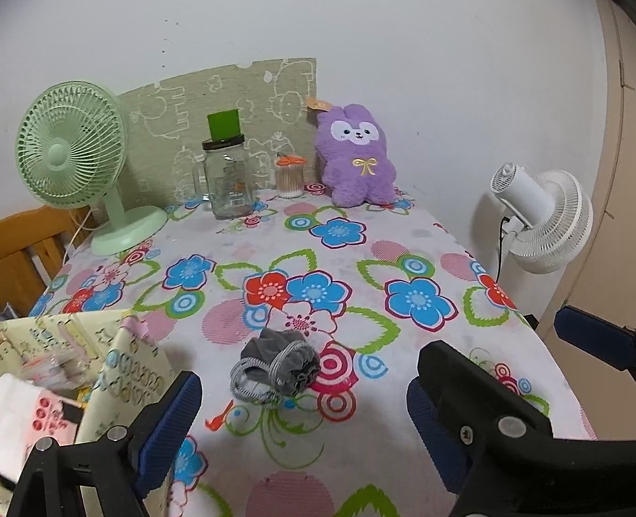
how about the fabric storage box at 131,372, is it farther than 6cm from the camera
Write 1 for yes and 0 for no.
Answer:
1
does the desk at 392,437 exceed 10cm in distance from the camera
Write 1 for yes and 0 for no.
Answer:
1
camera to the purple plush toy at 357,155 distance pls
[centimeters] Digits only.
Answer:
48.2
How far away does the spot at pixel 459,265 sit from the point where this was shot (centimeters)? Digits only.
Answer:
35.1
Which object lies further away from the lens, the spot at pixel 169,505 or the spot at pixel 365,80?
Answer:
spot at pixel 365,80
